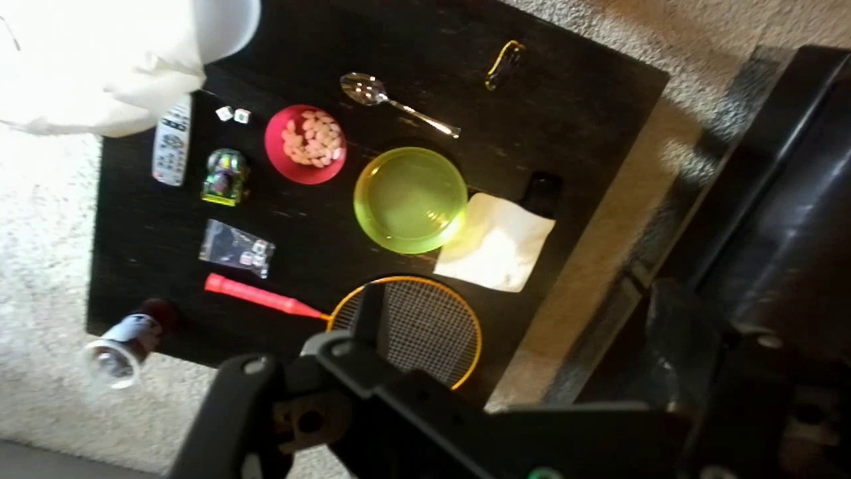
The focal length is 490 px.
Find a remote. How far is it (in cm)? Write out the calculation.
Pixel: (171, 147)
Edge pixels: (154, 137), (189, 141)
Apparent size = √((189 − 154)² + (141 − 137)²) = 35 px
Actual size ≈ 5.4 cm
Depth = focal length × actual size ÷ apparent size = 490 × 5.4 ÷ 35 = 75.6 cm
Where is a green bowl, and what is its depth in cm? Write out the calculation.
Pixel: (411, 200)
Edge pixels: (353, 200), (468, 200)
Apparent size = 468 − 353 = 115 px
Actual size ≈ 19.2 cm
Depth = focal length × actual size ÷ apparent size = 490 × 19.2 ÷ 115 = 81.8 cm
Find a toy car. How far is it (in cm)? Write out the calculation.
Pixel: (225, 176)
Edge pixels: (220, 204), (231, 149)
Apparent size = √((231 − 220)² + (204 − 149)²) = 56 px
Actual size ≈ 8.9 cm
Depth = focal length × actual size ÷ apparent size = 490 × 8.9 ÷ 56 = 77.9 cm
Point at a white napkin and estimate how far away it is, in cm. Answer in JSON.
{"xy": [502, 243], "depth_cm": 85.9}
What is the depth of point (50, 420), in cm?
160.7
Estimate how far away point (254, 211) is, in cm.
83.2
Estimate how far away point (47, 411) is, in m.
1.588
